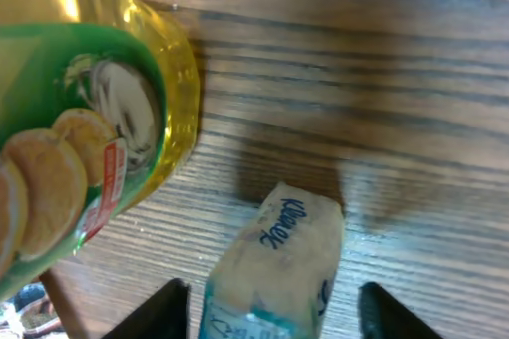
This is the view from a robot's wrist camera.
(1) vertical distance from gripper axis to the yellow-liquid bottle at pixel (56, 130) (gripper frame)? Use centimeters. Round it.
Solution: Approximately 6 centimeters up.
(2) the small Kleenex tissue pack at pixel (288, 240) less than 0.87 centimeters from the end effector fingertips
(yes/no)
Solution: no
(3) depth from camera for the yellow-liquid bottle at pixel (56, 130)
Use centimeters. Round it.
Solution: It's about 5 centimeters away.
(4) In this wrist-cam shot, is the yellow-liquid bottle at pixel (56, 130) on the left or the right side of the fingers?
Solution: I'm going with left.
